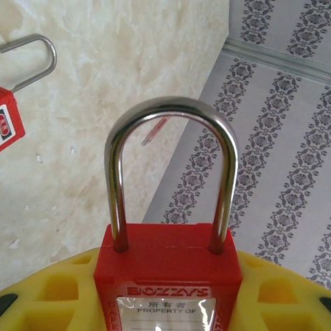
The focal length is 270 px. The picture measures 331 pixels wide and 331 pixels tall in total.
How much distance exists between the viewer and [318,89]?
2.481ft

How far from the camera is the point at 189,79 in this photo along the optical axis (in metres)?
0.610

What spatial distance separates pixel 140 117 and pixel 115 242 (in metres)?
0.037

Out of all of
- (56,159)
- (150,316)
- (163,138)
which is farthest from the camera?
(163,138)

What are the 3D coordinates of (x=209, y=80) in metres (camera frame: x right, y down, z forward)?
(0.133, -0.256, 0.825)

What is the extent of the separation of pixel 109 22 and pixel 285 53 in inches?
25.29

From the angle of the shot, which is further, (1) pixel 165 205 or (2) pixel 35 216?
(1) pixel 165 205

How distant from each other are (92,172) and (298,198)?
0.578 metres

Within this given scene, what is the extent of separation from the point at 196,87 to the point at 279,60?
0.925 ft

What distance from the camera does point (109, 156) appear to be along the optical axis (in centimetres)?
6.7

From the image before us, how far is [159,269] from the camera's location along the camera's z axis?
0.237ft

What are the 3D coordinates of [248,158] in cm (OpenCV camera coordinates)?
(23.4, -1.8, 76.4)

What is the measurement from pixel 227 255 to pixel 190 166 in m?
0.716

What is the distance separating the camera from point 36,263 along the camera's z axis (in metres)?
0.333

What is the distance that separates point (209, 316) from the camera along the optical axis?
0.251 ft

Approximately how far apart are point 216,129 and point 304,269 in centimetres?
76.4

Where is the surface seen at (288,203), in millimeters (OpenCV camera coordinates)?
(328, 103, 724)

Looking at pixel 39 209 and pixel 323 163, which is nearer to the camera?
pixel 39 209

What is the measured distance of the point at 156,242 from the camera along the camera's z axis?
81 mm

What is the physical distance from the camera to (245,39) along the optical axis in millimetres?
776

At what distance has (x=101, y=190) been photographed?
0.423 meters

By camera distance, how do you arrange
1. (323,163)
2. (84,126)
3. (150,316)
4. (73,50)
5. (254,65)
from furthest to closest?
(254,65), (323,163), (84,126), (73,50), (150,316)

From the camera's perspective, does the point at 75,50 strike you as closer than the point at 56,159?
Yes
